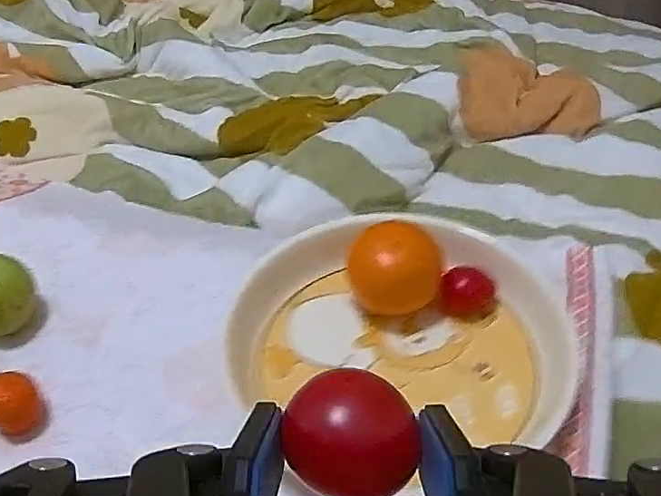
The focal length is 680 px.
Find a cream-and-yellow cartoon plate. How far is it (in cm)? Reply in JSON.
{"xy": [505, 371], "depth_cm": 38.8}
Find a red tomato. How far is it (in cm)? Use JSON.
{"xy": [348, 432], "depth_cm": 13.2}
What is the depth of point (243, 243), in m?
0.491
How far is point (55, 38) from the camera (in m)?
1.059
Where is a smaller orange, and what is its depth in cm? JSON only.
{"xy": [11, 403], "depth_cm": 34.6}
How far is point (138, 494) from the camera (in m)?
0.087
